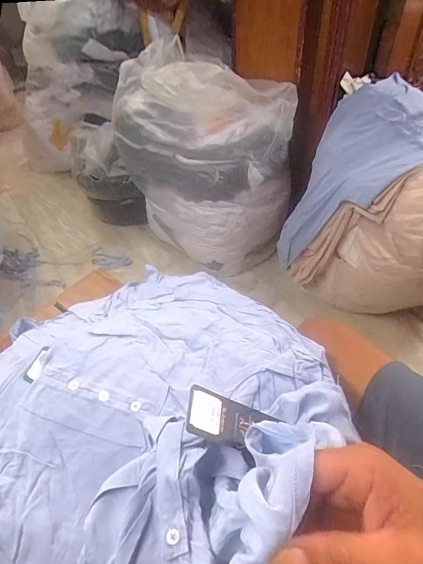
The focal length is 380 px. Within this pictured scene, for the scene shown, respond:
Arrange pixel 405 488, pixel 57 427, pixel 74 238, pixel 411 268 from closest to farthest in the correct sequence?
pixel 405 488, pixel 57 427, pixel 411 268, pixel 74 238

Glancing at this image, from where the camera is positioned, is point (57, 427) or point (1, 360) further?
point (1, 360)

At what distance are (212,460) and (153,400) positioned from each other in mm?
89

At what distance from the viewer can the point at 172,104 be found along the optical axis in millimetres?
1069

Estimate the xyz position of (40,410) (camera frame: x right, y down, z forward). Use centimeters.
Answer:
(-18.4, 13.8, 40.6)

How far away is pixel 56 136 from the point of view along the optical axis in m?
1.657

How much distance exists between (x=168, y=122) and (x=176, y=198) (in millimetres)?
238

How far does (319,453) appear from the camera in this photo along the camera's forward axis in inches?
8.68

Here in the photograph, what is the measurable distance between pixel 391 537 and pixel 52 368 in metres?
0.362

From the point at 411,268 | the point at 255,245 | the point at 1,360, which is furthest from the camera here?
the point at 255,245

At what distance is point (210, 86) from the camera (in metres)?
1.001

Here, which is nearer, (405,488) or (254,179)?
(405,488)

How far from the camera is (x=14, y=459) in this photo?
0.391 m

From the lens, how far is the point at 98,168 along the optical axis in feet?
4.563

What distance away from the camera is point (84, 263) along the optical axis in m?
1.460

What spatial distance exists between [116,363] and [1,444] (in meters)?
0.142

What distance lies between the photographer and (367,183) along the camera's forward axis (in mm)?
982

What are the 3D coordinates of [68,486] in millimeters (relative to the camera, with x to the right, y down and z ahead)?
(-142, 204, 376)

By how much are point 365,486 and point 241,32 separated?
121.8 centimetres

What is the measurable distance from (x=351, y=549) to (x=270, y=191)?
1147 mm

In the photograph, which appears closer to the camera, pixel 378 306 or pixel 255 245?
pixel 378 306

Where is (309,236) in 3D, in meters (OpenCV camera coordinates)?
(0.301, -0.139, 1.157)

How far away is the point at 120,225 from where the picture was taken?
1.624 metres
